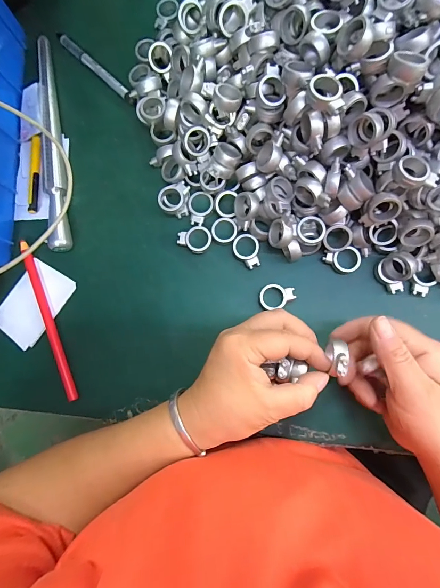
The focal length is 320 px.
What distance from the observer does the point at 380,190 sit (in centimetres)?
27.2

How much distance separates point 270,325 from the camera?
0.795 ft

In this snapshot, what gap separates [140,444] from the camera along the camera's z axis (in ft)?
0.767

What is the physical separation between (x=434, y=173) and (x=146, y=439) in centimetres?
30.4

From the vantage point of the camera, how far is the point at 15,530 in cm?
19.5

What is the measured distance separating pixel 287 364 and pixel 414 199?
0.575 ft

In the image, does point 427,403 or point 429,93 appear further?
point 429,93

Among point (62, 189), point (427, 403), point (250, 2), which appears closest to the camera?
point (427, 403)

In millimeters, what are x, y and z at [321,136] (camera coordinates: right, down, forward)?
(82, -127, 260)

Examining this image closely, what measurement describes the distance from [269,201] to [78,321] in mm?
225

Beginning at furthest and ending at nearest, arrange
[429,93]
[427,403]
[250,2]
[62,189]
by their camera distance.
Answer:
[62,189], [250,2], [429,93], [427,403]

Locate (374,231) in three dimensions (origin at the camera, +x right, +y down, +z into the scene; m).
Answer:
(0.148, -0.059, 0.307)

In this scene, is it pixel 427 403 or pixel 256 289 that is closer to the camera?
pixel 427 403

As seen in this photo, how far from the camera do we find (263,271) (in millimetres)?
316

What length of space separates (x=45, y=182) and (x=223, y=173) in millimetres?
183

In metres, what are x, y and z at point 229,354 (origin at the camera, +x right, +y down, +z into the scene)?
(0.006, 0.041, 0.222)

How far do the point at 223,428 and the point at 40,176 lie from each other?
30.5 cm

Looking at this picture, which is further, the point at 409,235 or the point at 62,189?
the point at 62,189

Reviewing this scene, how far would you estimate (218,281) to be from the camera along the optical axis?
1.052 ft

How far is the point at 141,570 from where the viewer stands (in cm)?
14.5

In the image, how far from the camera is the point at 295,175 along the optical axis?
28.5 cm

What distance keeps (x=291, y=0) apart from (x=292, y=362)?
0.300 metres

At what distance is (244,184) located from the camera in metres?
0.312
